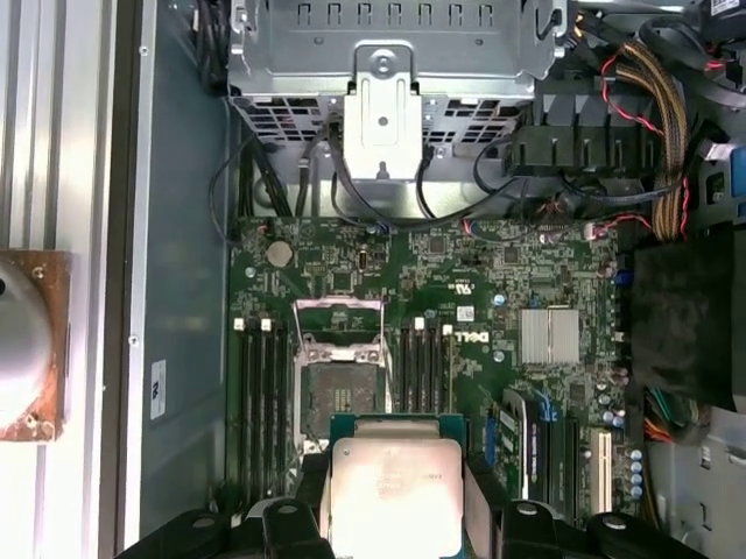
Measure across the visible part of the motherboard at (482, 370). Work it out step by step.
Physical span ≈ 30.5 cm
Opposite edges: (227, 366), (624, 373)
Apparent span = √((624 − 227)² + (373 − 366)²) = 397 px
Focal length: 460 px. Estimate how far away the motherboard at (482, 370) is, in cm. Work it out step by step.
Depth = focal length × physical span / apparent span = 460 × 30.5 / 397 = 35.3 cm
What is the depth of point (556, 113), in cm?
28.8
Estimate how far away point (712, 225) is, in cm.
28.7
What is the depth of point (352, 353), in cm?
35.4
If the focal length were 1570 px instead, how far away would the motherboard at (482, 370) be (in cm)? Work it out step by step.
Depth = focal length × physical span / apparent span = 1570 × 30.5 / 397 = 120.6 cm
